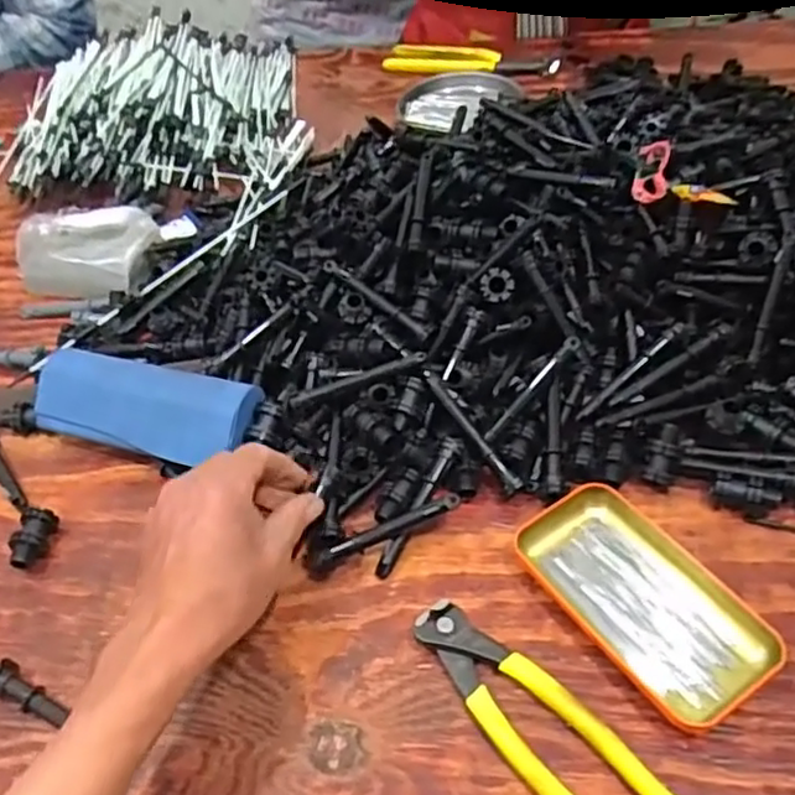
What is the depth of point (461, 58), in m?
0.923
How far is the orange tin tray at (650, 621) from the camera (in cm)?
43.7
